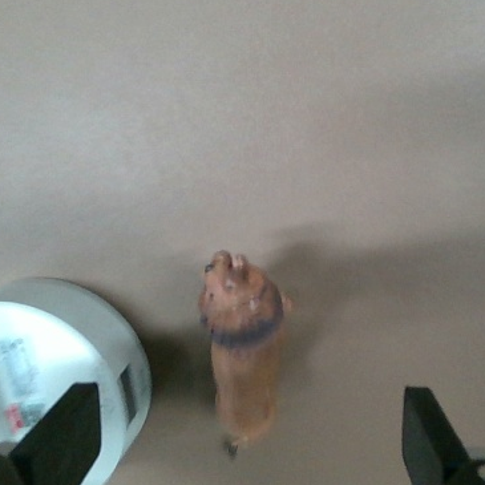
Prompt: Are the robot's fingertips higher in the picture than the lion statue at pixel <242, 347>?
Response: No.

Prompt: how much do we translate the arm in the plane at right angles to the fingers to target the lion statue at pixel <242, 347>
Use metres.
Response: I'd say 0.006 meters left and 0.010 meters up.

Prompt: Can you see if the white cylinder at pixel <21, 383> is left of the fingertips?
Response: Yes.

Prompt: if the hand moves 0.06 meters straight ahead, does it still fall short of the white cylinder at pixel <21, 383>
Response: Yes.

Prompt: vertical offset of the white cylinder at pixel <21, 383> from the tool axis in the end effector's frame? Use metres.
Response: Move the gripper 0.026 meters down.

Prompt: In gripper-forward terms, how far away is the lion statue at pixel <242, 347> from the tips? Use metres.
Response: 0.038 meters more.

